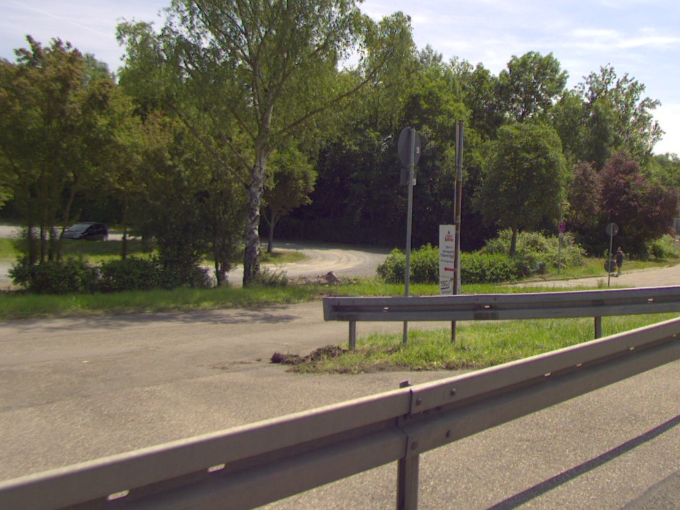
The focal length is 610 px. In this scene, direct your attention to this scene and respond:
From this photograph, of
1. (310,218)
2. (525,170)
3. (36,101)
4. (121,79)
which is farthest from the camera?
(310,218)

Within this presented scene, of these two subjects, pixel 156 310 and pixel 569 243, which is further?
pixel 569 243

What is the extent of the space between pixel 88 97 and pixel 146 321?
46.2 feet

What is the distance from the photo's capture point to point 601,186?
4965 cm

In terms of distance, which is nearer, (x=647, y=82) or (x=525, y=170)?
(x=525, y=170)

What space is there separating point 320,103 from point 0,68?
1391 centimetres

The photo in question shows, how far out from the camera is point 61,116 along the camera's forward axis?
2197cm

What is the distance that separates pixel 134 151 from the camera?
24552 millimetres

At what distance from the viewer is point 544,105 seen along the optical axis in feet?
196

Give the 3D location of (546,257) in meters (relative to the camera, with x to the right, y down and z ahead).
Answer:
(13.52, 0.17, 39.19)

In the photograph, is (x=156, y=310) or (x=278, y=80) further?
(x=278, y=80)

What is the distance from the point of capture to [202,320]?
12.8 metres

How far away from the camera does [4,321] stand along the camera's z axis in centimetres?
1154

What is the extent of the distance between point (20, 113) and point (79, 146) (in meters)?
3.11

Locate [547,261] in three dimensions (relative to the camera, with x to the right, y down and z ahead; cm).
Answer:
(1317, 43, 3805)

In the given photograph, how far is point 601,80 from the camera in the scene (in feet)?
232

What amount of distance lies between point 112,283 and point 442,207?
3027 centimetres

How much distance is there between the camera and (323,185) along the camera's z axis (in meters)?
52.1

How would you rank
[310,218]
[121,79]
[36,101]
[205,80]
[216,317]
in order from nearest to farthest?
1. [216,317]
2. [205,80]
3. [121,79]
4. [36,101]
5. [310,218]

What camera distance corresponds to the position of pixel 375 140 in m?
48.4

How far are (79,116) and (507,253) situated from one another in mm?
26063

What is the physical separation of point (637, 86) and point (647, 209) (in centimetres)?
3004

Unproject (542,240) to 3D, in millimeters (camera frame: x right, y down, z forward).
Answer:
(13771, -951, 40626)
